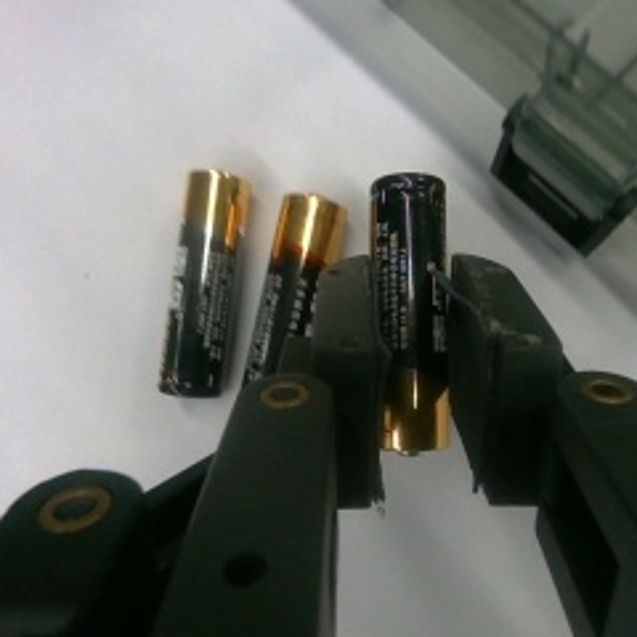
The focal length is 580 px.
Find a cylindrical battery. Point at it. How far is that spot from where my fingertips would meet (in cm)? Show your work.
Where the fingertips would meet: at (413, 351), depth ≈ 11.2 cm
Cylindrical battery: at (218, 192), depth ≈ 12.3 cm
Forward = object depth − fingertip depth = 12.3 − 11.2 = 1.1 cm
Right of the fingertips ≈ -4.1 cm
Down from the fingertips ≈ -3.3 cm
Straight-line distance = √(forward² + right² + down²) = √(1.1² + (-4.1)² + (-3.3)²) = 5.4 cm
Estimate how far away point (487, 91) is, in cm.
12.2
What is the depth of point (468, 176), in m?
0.124
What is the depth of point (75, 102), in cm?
14.6
